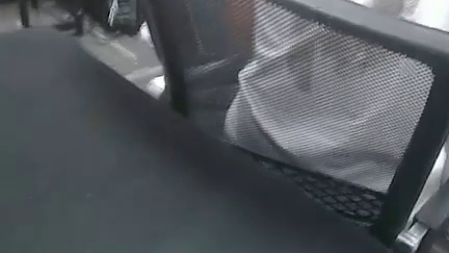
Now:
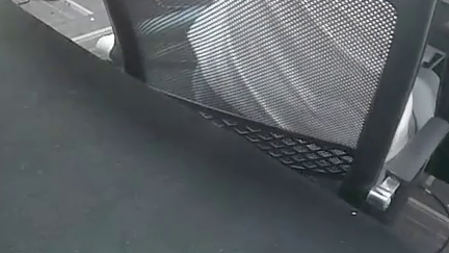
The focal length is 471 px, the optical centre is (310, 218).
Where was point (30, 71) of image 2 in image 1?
[94, 109]
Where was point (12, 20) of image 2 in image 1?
[79, 61]
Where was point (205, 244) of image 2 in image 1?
out of view
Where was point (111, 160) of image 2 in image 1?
[164, 194]
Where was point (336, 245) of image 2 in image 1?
out of view
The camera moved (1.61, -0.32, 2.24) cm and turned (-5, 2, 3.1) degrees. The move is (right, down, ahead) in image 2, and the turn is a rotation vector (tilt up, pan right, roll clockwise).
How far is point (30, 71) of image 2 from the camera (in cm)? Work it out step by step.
Same point in image 1: (94, 109)
Lens distortion: small
With the camera's turn undone = (94, 109) rotated by (5, -2, -3.1) degrees = (61, 75)
Shift in x = 61 − 30 = 31 px
Pixels from centre = 61 − 310 = -249 px
Depth = (focal length × move right − pixels from centre × move ahead) / shift = (471 × 1.61 − (-249) × 2.24) / 31 = (758.31 − (-557.76)) / 31 = 1316.07 / 31 = 42.5 cm
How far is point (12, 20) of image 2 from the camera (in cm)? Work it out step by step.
Same point in image 1: (79, 61)
Lens distortion: small
With the camera's turn undone = (79, 61) rotated by (5, -2, -3.1) degrees = (40, 24)
Shift in x = 40 − 12 = 28 px
Pixels from centre = 40 − 310 = -270 px
Depth = (focal length × move right − pixels from centre × move ahead) / shift = (471 × 1.61 − (-270) × 2.24) / 28 = (758.31 − (-604.8)) / 28 = 1363.11 / 28 = 48.7 cm
